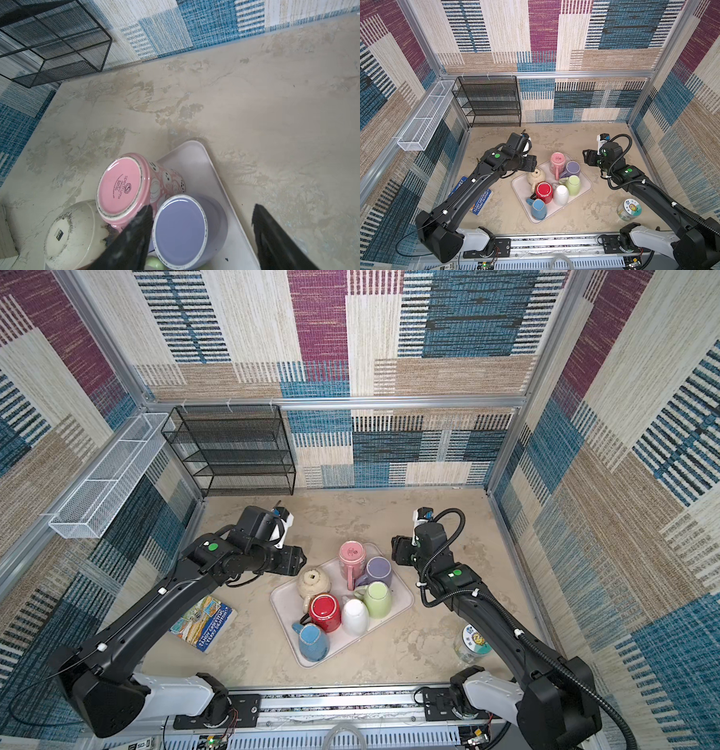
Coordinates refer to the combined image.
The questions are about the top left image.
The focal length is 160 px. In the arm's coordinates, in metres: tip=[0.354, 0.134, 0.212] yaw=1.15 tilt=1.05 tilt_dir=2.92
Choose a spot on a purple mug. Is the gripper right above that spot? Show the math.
Purple mug: at (179, 231)
Where the gripper would land: (241, 223)
Gap right in the image ~ -0.064 m
Gap up in the image ~ -0.008 m
Image right, in the arm's axes = (cos(yaw), sin(yaw)) = (cos(1.15), sin(1.15)) = (0.408, 0.913)
Image up, in the arm's axes = (-sin(yaw), cos(yaw)) = (-0.913, 0.408)
Move = gap right * image right + gap up * image up = -0.064 * (0.408, 0.913) + (-0.008) * (-0.913, 0.408) = (-0.019, -0.062) m
Goal = tip + move = (0.354, 0.134) + (-0.019, -0.062) = (0.335, 0.072) m
Distance to move = sqrt((-0.019)**2 + (-0.062)**2) = 0.065 m
Lined up (within 0.02 m)? 0.065 >= 0.02, so no
